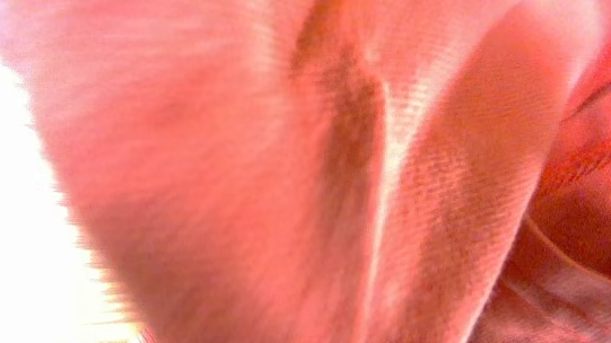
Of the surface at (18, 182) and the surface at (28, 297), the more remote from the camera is the surface at (28, 297).
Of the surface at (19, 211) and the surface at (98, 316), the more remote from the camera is the surface at (98, 316).
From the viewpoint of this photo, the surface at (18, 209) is 10cm away.
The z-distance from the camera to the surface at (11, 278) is 11cm.
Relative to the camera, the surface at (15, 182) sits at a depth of 10cm.
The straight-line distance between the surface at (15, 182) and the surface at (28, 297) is 4cm.
